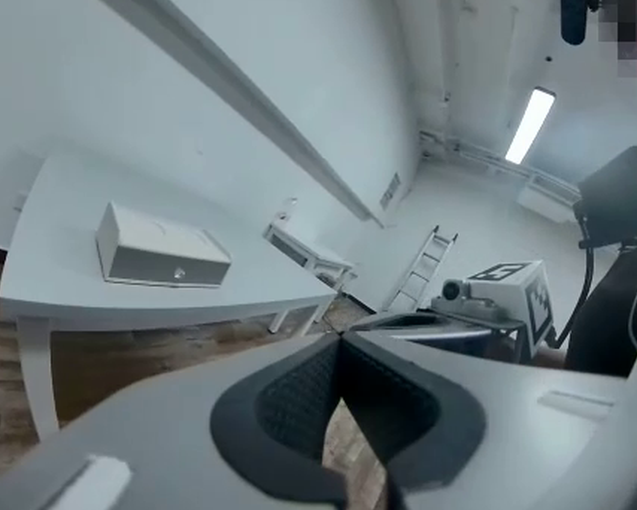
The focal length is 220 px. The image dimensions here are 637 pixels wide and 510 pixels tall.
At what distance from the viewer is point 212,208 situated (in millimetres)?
1211

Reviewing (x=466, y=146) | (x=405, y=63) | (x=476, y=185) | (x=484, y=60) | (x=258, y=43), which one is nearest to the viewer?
(x=258, y=43)

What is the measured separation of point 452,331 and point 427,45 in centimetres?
270.2

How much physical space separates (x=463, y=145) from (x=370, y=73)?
207.2 cm

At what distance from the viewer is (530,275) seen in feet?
0.444

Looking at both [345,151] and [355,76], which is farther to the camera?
[345,151]

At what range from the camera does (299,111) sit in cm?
134.3

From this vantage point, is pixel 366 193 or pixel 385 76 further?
pixel 366 193

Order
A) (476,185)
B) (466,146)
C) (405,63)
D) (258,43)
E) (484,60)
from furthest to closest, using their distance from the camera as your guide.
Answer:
(476,185)
(466,146)
(405,63)
(484,60)
(258,43)

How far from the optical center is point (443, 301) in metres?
0.200

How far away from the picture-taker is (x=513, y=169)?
7.805ft

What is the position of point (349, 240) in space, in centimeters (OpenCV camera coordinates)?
(47.0, -21.1, 336.8)

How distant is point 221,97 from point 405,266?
11.595 ft

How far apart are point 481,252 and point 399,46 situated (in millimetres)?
3201

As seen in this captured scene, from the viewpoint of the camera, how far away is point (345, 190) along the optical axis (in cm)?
250.7

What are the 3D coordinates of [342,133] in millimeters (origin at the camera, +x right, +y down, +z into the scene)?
(192, -1058, 1776)

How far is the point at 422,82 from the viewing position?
79.93 inches

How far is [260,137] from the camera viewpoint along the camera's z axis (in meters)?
1.401

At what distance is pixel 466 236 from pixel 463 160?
4.303 feet

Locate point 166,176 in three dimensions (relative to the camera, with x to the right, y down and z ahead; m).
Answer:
(-0.861, -0.413, 1.107)

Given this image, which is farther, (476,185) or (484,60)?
(476,185)

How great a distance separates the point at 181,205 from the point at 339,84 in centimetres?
142.7

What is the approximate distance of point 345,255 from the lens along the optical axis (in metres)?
3.511
